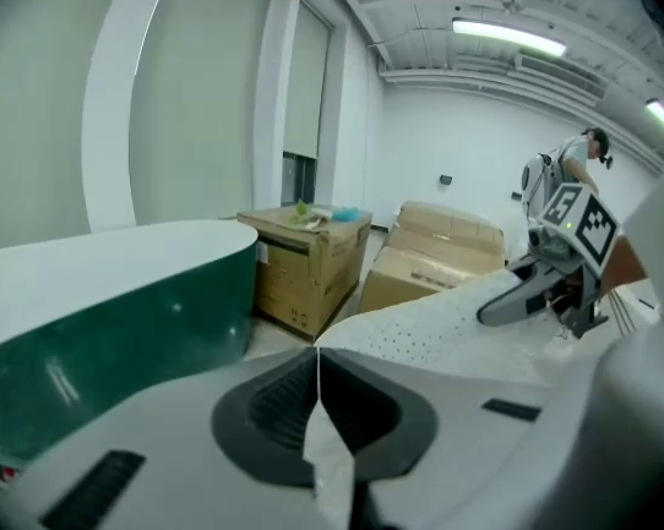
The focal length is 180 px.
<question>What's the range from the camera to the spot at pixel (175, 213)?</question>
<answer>80.6 cm.</answer>
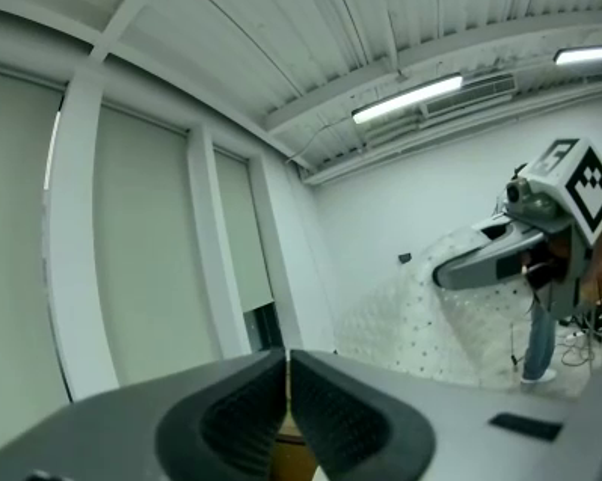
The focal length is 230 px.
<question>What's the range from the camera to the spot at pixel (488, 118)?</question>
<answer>232.3 cm.</answer>
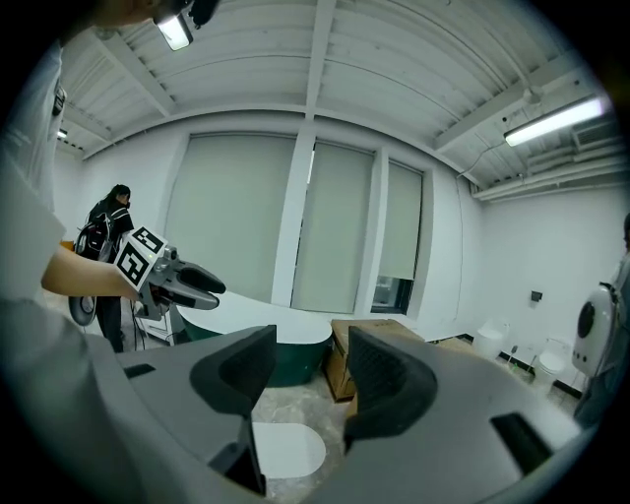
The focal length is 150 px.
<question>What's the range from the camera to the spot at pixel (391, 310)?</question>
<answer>196.2 cm.</answer>
